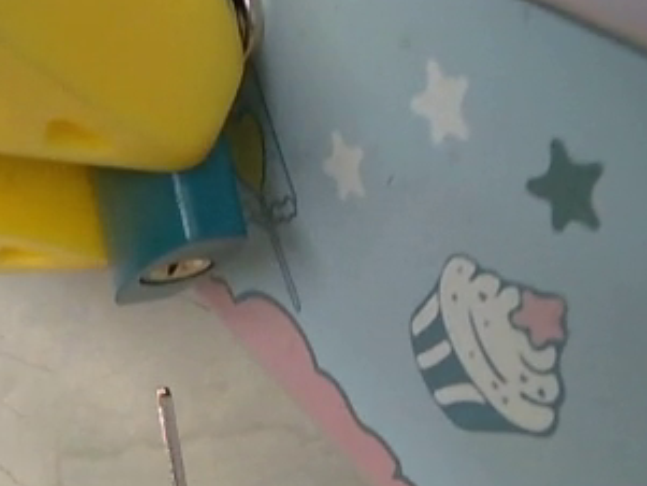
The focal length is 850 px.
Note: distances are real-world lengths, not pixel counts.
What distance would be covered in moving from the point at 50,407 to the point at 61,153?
0.108m

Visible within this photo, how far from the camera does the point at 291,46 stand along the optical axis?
3.46 inches

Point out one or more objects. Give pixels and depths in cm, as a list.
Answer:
- tiny padlock (177,229): 8.7 cm

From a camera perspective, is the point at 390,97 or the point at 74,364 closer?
the point at 390,97

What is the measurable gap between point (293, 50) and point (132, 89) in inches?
0.80

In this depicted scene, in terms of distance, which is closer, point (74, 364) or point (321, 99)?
point (321, 99)

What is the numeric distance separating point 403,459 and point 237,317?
2.9 cm

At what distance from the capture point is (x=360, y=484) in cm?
15.9

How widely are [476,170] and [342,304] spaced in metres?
0.025

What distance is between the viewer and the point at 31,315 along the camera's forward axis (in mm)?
185

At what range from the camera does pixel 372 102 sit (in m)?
0.080

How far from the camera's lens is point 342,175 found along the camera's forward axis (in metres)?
0.087

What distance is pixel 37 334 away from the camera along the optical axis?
18.2cm

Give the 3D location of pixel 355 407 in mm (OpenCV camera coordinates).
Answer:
(3, 18, 93)

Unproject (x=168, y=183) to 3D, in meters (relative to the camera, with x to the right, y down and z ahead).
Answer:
(-0.016, -0.006, 0.087)

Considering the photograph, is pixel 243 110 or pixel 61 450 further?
pixel 61 450

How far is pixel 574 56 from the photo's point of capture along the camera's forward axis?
2.43 inches

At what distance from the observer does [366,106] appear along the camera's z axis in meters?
0.082
